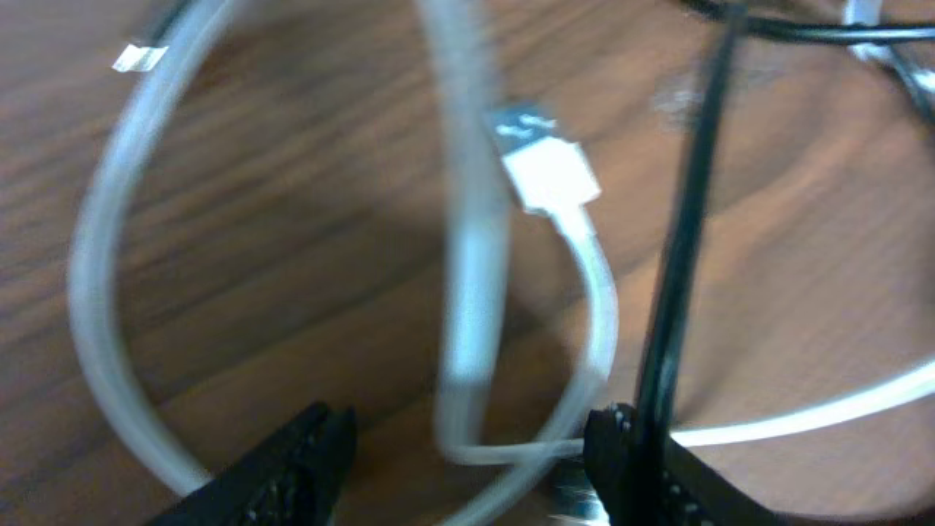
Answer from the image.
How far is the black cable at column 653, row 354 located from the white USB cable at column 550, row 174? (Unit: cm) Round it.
5 cm
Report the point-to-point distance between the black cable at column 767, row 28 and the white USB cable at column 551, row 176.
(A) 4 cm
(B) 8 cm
B
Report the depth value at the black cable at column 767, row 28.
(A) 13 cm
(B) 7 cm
A
